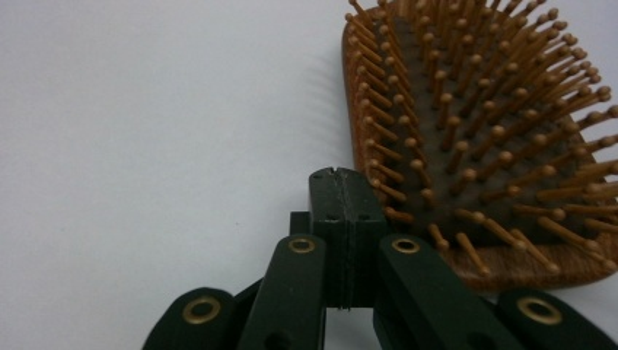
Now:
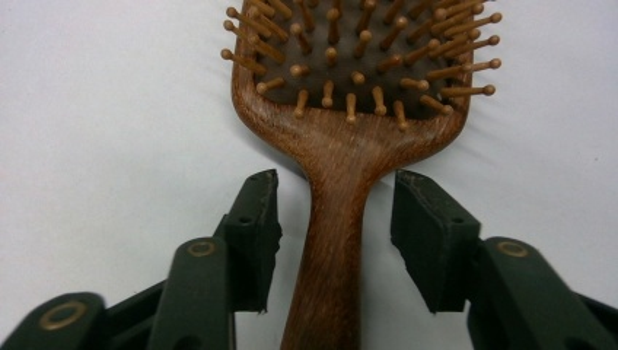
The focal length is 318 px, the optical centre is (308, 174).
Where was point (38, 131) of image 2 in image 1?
[158, 99]
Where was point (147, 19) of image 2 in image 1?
[250, 28]
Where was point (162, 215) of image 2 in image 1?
[263, 160]
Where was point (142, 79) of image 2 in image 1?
[246, 65]
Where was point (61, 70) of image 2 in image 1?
[181, 59]
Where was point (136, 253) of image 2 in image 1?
[238, 190]
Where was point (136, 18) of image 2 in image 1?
[241, 27]
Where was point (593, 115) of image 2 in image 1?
out of view
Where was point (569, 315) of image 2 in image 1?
on the gripper
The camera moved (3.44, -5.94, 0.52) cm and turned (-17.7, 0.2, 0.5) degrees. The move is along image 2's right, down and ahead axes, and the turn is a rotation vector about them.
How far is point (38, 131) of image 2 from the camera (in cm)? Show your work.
Match in image 1: (158, 99)
Lens distortion: small
Corrected for the turn = (158, 99) rotated by (17.7, -0.2, -0.5) degrees = (135, -16)
Parallax in y = -16 − 131 = -147 px
Pixels from centre = -16 − 174 = -190 px
Depth = (focal length × move down − pixels from centre × move ahead) / parallax = (318 × (-5.94) − (-190) × 0.52) / (-147) = (-1888.92 − (-98.8)) / (-147) = -1790.12 / (-147) = 12.2 cm
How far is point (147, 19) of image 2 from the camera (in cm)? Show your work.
Match in image 1: (250, 28)
Lens distortion: small
Corrected for the turn = (250, 28) rotated by (17.7, -0.2, -0.5) degrees = (233, -115)
Parallax in y = -115 − 19 = -134 px
Pixels from centre = -115 − 174 = -289 px
Depth = (focal length × move down − pixels from centre × move ahead) / parallax = (318 × (-5.94) − (-289) × 0.52) / (-134) = (-1888.92 − (-150.28)) / (-134) = -1738.64 / (-134) = 13.0 cm
